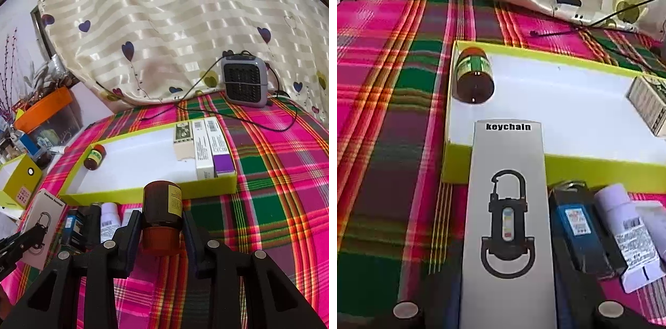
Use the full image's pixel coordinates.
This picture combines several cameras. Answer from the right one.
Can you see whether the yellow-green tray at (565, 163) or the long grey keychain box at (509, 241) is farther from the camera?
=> The yellow-green tray
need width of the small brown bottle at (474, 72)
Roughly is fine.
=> About 0.03m
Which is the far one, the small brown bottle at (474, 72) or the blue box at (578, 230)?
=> The small brown bottle
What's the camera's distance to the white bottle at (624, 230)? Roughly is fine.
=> About 0.19m
